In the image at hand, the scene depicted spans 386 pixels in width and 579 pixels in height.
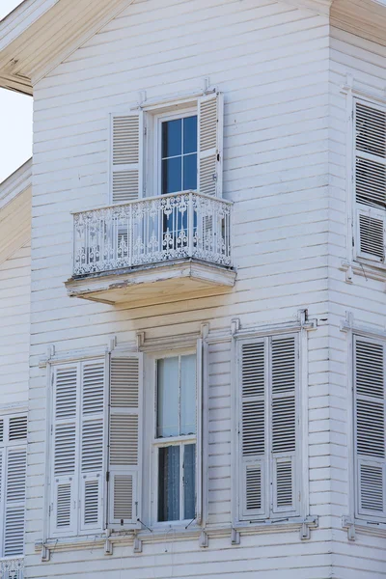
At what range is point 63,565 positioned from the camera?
2452 cm

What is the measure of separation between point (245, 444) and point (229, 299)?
85.1 inches

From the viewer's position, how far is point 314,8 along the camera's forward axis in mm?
23656

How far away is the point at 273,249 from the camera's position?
2344 cm

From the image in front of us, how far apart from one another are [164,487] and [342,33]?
23.0 ft

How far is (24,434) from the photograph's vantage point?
27.7 metres

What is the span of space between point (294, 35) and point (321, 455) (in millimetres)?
6102

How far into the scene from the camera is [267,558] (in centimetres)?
2245

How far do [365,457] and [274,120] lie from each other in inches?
197

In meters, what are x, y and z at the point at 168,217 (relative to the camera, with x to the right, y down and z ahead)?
(-0.36, -1.05, 24.31)

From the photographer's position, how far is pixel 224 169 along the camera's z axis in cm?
2425

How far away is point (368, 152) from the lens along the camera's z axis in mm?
23984

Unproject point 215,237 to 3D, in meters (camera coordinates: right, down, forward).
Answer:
(0.32, -0.73, 23.66)

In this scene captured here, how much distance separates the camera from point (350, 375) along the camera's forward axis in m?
22.8

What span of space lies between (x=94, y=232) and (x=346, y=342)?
417cm

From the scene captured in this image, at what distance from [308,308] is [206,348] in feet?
5.65

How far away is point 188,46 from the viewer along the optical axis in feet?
82.3

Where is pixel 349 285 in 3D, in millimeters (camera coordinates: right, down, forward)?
(2185, -61, 23219)
